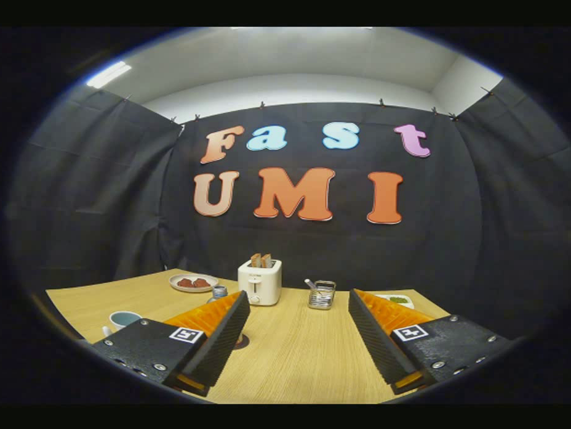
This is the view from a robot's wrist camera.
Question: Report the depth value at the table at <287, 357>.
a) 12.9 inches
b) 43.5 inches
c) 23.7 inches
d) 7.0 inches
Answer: a) 12.9 inches

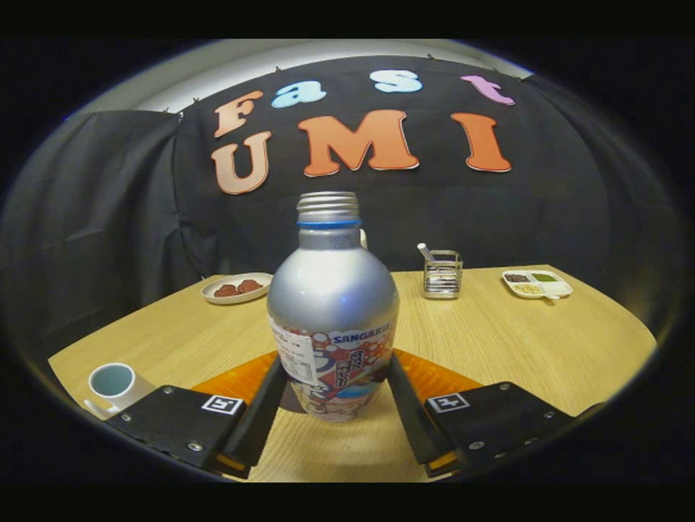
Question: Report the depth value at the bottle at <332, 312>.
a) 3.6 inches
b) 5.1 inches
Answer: a) 3.6 inches

